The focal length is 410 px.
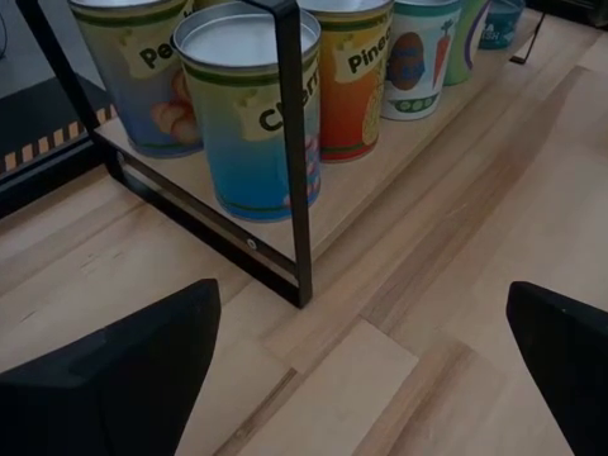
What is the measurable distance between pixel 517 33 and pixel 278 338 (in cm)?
38.9

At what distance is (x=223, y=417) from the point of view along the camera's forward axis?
22.2cm

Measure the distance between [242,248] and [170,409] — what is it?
0.596 feet

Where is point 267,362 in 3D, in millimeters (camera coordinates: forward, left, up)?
(240, 21, -78)

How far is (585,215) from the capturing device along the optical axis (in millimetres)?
302

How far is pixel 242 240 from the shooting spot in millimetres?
251

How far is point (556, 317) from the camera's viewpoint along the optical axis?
8.3cm

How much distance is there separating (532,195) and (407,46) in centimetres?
15.8

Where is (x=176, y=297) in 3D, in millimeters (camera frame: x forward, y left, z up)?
(94, 28, -16)

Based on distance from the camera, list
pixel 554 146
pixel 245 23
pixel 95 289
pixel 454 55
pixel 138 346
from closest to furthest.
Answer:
pixel 138 346
pixel 245 23
pixel 95 289
pixel 454 55
pixel 554 146

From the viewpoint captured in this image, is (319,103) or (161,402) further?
(319,103)

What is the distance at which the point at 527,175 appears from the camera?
0.33 meters

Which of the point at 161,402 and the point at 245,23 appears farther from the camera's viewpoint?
the point at 245,23

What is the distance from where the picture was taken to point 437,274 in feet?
0.90

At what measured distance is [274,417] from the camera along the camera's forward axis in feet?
0.72

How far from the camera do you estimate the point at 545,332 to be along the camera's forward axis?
0.09 meters

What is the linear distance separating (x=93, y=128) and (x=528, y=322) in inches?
12.80
